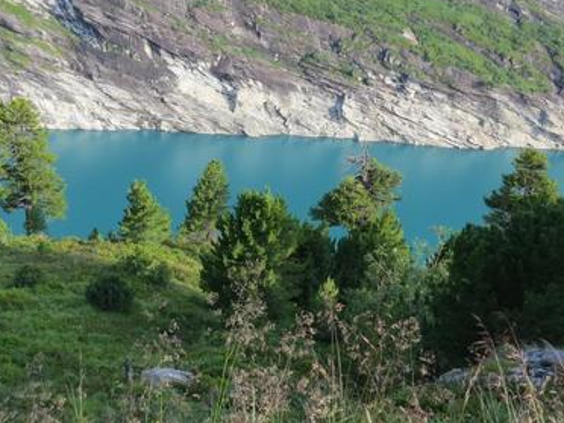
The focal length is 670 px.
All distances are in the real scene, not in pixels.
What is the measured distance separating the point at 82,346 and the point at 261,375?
12631 millimetres

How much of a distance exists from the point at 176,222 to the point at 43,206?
122ft

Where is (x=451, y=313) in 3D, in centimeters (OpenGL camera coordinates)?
(317, -192, -1322)

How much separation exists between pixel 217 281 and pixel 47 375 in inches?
368

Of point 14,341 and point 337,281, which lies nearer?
point 14,341

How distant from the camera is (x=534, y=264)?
13.4 meters

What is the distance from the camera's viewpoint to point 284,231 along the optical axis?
21.9 meters

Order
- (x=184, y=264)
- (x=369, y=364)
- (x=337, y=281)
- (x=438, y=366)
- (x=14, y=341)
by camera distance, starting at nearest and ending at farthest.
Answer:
1. (x=369, y=364)
2. (x=438, y=366)
3. (x=14, y=341)
4. (x=337, y=281)
5. (x=184, y=264)

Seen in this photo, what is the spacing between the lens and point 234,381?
348 centimetres

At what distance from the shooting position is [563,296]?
40.8 feet

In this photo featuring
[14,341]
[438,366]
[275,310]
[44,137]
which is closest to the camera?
[438,366]

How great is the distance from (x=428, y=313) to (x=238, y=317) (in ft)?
39.1

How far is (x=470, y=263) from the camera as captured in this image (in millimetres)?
13506

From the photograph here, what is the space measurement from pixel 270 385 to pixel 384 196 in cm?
4083

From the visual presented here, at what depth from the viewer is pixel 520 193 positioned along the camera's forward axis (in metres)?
41.0

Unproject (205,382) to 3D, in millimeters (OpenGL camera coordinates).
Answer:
(-1132, -2504, -9829)

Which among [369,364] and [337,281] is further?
[337,281]

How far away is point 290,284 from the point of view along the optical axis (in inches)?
904

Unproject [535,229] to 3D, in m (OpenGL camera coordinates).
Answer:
(4.80, -0.33, -13.42)

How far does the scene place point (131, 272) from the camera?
25.3m

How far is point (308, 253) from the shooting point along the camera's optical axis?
2512cm

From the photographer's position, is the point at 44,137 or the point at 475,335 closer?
the point at 475,335

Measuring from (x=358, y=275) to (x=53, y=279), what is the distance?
10.9 meters
